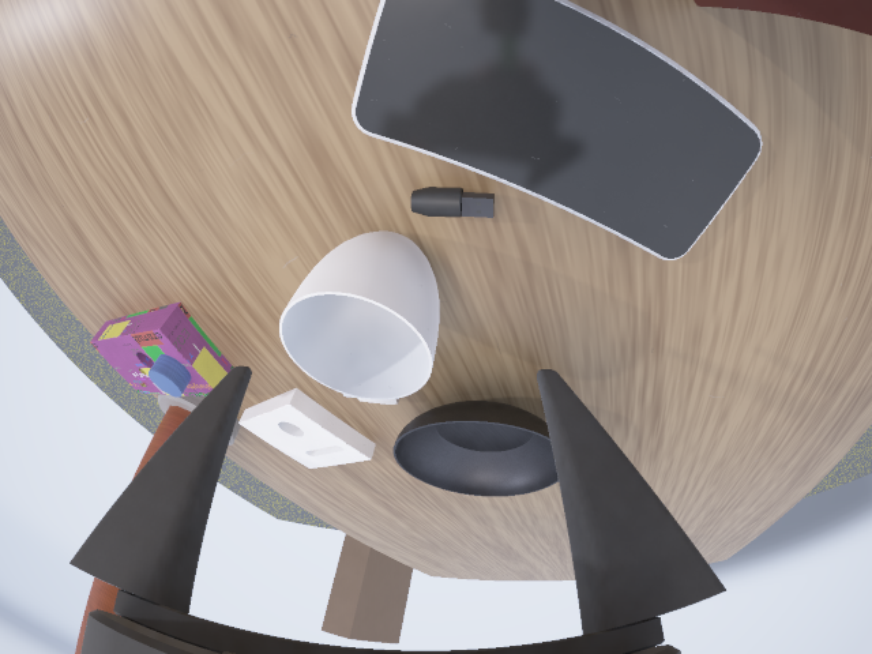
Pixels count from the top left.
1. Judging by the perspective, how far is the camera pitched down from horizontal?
44 degrees
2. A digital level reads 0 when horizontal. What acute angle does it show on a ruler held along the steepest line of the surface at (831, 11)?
90 degrees
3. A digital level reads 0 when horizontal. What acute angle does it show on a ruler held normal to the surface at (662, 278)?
90 degrees
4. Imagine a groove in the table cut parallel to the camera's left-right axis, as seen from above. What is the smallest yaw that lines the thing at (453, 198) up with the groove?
3 degrees
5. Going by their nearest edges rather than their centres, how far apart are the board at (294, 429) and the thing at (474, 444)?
47 millimeters
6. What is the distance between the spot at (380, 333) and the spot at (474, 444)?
139 millimeters
